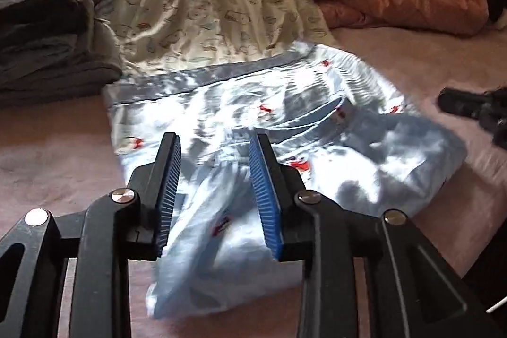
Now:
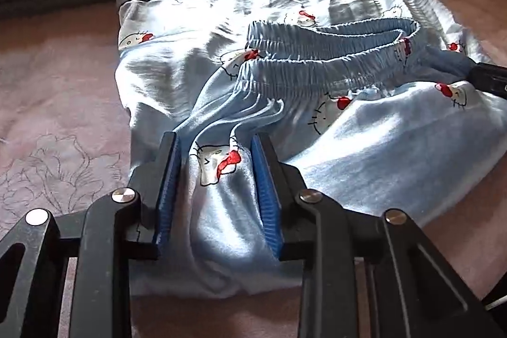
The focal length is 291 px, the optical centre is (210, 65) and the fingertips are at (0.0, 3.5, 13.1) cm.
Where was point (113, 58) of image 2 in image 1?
[112, 160]
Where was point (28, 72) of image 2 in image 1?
[40, 168]
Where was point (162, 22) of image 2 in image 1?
[147, 124]
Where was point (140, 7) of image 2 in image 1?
[127, 111]
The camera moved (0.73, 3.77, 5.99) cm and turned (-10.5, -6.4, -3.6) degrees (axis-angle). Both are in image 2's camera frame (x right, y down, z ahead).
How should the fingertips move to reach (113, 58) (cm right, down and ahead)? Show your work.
Match in image 1: (112, 160)
Lens distortion: too large to triangulate
Estimated depth ≈ 20.5 cm
Right of the camera ≈ -7.1 cm
Down from the camera ≈ -0.5 cm
From the fingertips = (right, down, depth) - fingertips = (-7.1, -0.5, 20.5) - (0.0, 3.5, 13.1) = (-7.1, -4.0, 7.4) cm
Between the fingers? no
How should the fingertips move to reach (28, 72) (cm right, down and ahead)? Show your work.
Match in image 1: (40, 168)
Lens distortion: too large to triangulate
Estimated depth ≈ 19.3 cm
Right of the camera ≈ -14.1 cm
Down from the camera ≈ 0.5 cm
From the fingertips = (right, down, depth) - fingertips = (-14.1, 0.5, 19.3) - (0.0, 3.5, 13.1) = (-14.1, -3.0, 6.2) cm
Between the fingers? no
